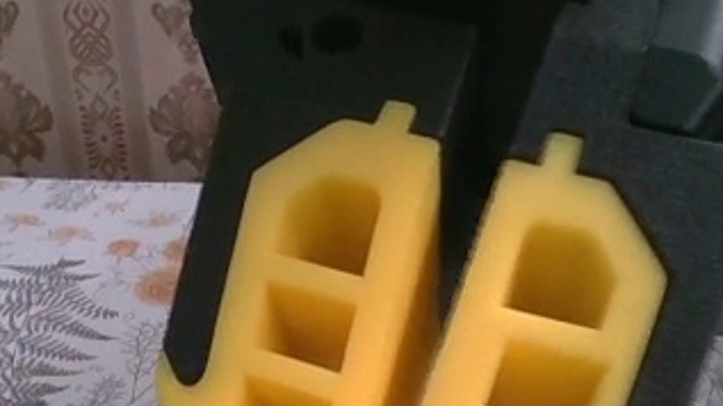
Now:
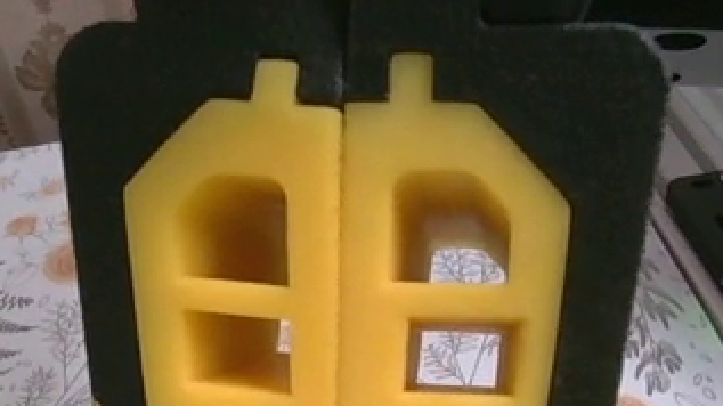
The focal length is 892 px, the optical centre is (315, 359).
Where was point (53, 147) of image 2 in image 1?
[168, 185]
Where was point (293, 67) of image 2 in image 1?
moved
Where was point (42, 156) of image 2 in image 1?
[155, 191]
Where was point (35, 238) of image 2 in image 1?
[133, 260]
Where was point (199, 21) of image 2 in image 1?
moved
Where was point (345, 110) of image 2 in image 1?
moved
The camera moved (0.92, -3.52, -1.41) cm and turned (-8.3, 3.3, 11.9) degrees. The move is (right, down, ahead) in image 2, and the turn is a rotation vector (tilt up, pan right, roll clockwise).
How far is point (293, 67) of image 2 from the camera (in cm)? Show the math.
In image 1: it moved, so can't triangulate
Depth by eye ≈ 7.6 cm
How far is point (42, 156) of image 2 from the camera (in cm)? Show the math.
In image 1: (155, 191)
Lens distortion: small
Corrected for the turn = (155, 191) rotated by (8.3, -3.3, -11.9) degrees = (48, 95)
Parallax in y = 95 - 156 = -61 px
Pixels from centre = 95 - 359 = -264 px
Depth = (focal length × move down - pixels from centre × move ahead) / parallax = (892 × (-3.52) - (-264) × (-1.41)) / (-61) = (-3139.84 - 372.24) / (-61) = -3512.08 / (-61) = 57.6 cm
